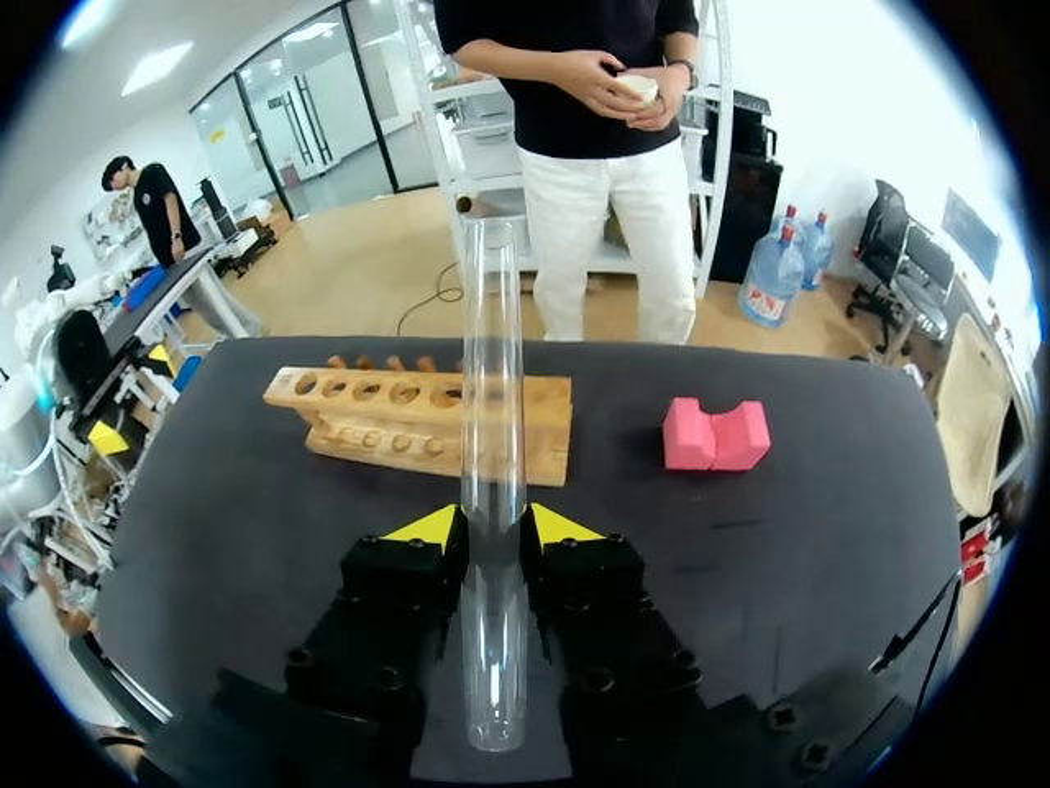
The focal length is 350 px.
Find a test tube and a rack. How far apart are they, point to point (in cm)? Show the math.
Test tube: at (494, 598), depth ≈ 9.3 cm
Rack: at (611, 258), depth ≈ 145.5 cm
Gap in the image plane ≈ 79.6 cm
Depth gap = 145.5 - 9.3 = 136.2 cm
Straight-line distance = sqrt(gap in the image plane^2 + depth gap^2) = sqrt(79.6^2 + 136.2^2) = 157.8 cm
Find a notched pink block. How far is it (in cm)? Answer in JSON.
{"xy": [742, 430], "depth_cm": 21.7}
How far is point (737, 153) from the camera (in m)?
0.981
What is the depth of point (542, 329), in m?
1.466
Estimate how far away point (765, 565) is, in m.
0.177
